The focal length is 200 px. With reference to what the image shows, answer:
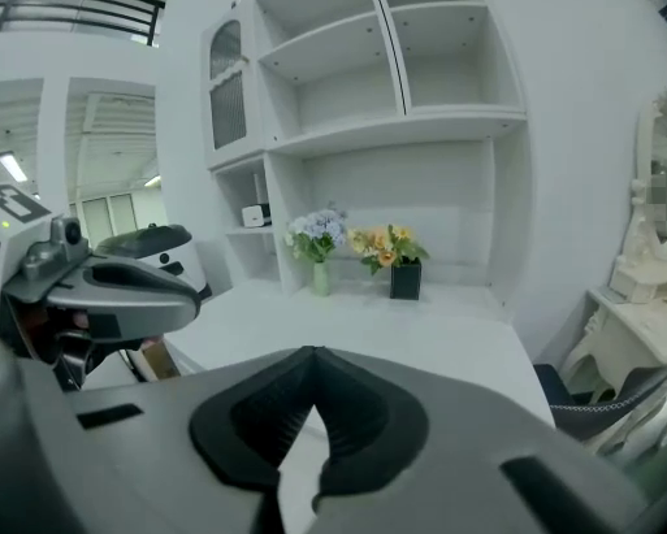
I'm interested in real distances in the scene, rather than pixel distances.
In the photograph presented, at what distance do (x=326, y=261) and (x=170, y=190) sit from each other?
1539 millimetres

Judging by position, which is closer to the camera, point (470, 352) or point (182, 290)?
point (182, 290)

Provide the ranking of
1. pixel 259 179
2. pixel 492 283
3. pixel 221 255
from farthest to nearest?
pixel 221 255 > pixel 259 179 > pixel 492 283

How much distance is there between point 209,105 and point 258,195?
1.463 ft

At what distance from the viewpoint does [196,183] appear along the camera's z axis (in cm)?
105.9

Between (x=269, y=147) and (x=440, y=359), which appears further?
(x=269, y=147)

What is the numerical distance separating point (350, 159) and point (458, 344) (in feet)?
2.253

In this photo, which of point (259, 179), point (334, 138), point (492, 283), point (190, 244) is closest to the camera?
point (334, 138)

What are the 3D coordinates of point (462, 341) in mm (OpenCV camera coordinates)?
(315, 183, 428)

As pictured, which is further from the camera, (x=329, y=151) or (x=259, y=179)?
(x=259, y=179)

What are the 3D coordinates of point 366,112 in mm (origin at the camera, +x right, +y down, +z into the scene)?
(128, -550, 581)

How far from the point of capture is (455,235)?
2.103 ft

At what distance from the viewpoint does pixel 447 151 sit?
0.548 metres

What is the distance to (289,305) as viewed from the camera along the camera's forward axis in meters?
0.653

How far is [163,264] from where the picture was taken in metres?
0.780

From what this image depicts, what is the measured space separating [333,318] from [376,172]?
530 mm

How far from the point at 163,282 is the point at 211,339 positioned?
47.2 cm

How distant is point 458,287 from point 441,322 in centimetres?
23.3

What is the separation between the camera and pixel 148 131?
1.812m

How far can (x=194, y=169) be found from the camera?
1025 millimetres

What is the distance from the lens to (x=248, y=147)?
522 mm

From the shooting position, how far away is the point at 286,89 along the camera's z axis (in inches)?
22.00

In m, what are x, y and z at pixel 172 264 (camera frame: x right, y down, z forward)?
(-0.838, -0.001, 0.829)
